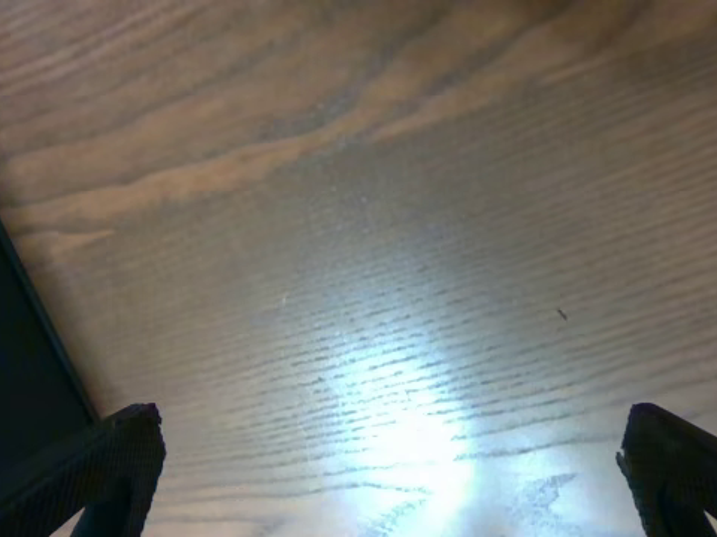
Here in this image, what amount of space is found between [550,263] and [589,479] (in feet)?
0.366

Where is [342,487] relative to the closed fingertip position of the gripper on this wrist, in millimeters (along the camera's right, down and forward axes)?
(-14, 84, 167)

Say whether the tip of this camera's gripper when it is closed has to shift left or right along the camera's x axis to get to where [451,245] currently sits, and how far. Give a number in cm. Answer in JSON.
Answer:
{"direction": "right", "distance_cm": 3.6}

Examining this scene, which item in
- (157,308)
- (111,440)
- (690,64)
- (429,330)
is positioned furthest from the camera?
(157,308)

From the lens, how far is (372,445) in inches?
9.90

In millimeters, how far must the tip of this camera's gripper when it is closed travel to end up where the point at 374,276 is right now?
137

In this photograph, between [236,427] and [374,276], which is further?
[236,427]

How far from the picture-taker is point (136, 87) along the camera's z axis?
0.230 metres

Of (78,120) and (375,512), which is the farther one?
(375,512)

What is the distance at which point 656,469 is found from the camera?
0.265 feet

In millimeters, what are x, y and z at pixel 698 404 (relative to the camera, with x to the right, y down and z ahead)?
(154, 62, 208)

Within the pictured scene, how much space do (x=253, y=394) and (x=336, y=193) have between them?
0.385ft

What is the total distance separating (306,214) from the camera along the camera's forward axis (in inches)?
8.95

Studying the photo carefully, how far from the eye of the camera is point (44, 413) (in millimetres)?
259

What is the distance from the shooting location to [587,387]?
218 mm

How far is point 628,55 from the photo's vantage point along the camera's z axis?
18.1 centimetres

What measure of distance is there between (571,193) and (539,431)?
0.115 metres

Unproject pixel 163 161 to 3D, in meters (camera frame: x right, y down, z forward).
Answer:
(-0.093, -0.051, 0.237)

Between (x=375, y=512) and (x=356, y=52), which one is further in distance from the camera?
(x=375, y=512)

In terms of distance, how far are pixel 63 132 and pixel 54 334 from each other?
11.0cm

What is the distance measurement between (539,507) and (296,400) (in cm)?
13.6

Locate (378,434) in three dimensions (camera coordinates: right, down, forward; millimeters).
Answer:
(11, 86, 249)

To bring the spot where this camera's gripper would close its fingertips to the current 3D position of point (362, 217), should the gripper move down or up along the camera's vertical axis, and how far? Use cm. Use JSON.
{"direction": "up", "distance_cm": 5.8}

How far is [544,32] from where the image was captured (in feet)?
0.610

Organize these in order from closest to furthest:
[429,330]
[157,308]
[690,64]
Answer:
[690,64] < [429,330] < [157,308]

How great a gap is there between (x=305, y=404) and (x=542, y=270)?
0.137 m

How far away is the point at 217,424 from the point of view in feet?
0.886
